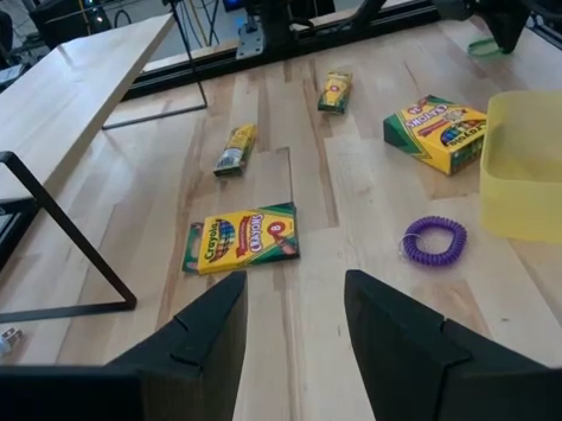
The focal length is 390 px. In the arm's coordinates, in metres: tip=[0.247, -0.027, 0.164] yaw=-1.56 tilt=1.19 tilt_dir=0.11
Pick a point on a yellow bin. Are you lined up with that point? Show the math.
Yellow bin: pixel (560, 164)
Spot straight below the gripper: below the image
Error right in the image ≈ 0.230 m
Error up in the image ≈ 0.228 m
Image right, in the arm's axes = (cos(yaw), sin(yaw)) = (cos(-1.56), sin(-1.56)) = (0.011, -1.000)
Image up, in the arm's axes = (-sin(yaw), cos(yaw)) = (1.000, 0.011)
Move = error right × image right + error up × image up = 0.230 × (0.011, -1.000) + 0.228 × (1.000, 0.011) = (0.231, -0.227) m
Goal = tip + move = (0.247, -0.027) + (0.231, -0.227) = (0.478, -0.254) m
Length of the move = √(0.231² + (-0.227)²) = 0.324 m
Lined up (within 0.02 m)? 0.324 ≥ 0.02, so no
